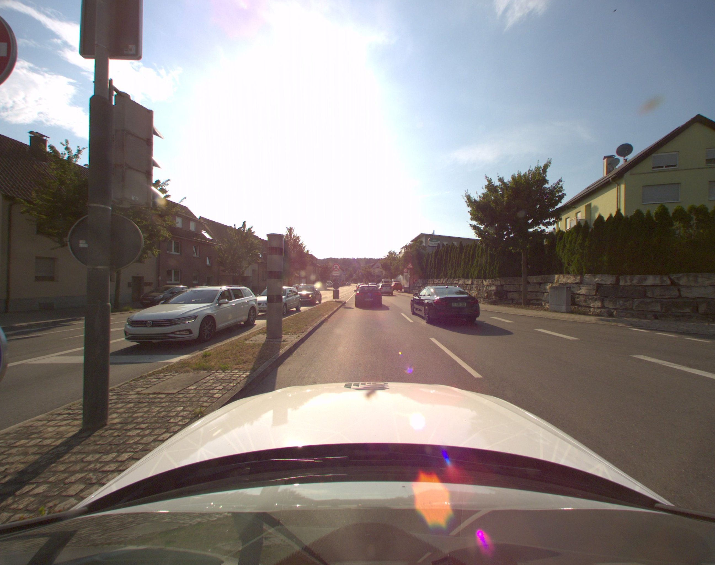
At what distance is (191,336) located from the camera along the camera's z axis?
6571 mm

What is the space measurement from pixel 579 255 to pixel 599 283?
1.71 metres

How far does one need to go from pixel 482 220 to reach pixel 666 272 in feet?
24.6

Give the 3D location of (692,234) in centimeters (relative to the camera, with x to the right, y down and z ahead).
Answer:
(1197, -165, 971)

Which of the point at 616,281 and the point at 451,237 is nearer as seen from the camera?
the point at 616,281

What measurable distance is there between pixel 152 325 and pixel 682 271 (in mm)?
16839

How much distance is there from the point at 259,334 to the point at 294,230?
4196cm

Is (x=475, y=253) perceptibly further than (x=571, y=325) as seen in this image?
Yes

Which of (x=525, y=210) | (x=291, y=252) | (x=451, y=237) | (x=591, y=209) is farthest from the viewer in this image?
(x=451, y=237)

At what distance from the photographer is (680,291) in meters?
9.45

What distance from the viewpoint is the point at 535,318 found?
1063cm

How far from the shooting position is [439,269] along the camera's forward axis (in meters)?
28.3

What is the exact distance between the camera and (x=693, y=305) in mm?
9120

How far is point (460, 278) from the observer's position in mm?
22934

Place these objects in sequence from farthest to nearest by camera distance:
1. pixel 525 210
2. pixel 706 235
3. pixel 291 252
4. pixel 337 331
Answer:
pixel 291 252
pixel 525 210
pixel 706 235
pixel 337 331

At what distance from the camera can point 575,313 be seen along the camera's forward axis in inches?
456

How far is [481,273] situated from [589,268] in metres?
7.93

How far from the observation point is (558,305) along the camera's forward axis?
12.3 meters

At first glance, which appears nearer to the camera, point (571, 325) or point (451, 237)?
point (571, 325)

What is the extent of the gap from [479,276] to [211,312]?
18.3 metres

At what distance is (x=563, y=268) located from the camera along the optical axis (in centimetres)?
1446

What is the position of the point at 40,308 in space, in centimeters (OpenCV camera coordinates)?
(-1844, 158, 1534)

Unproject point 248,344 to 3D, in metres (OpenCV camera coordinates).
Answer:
(-2.62, 1.45, 6.16)
